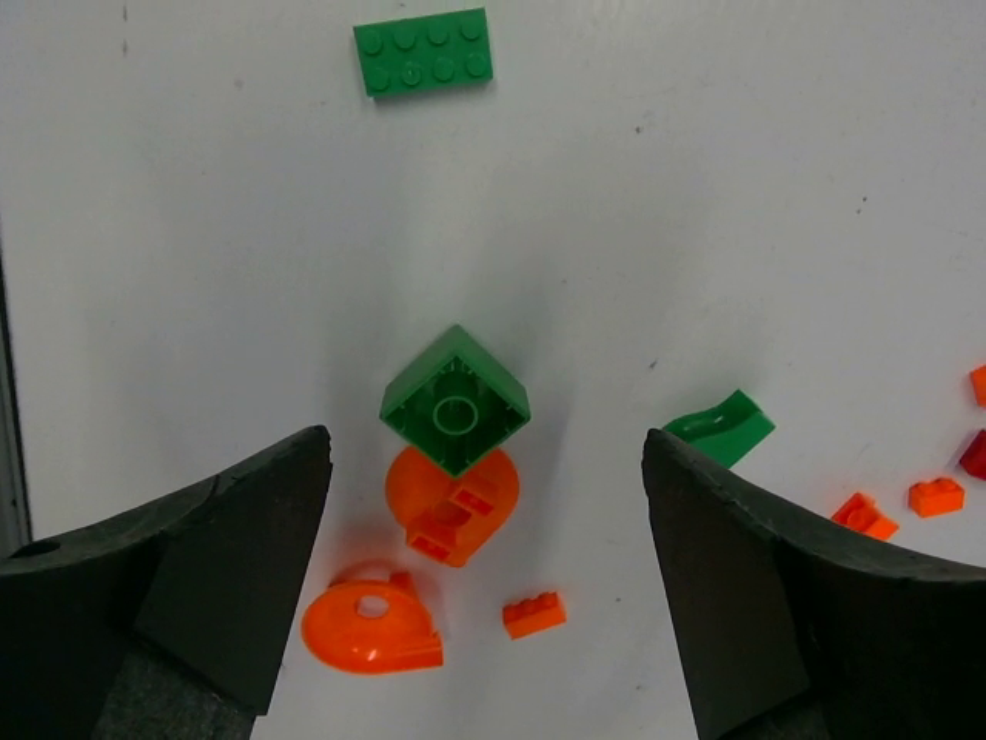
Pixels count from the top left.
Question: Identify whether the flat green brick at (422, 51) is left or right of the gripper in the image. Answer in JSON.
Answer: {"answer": "left"}

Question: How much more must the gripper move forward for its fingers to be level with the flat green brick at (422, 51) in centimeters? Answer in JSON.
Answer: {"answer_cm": 7.1}

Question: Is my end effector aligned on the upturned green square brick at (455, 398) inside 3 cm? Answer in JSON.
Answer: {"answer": true}

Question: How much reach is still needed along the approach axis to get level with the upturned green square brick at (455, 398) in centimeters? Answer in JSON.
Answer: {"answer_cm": 2.3}

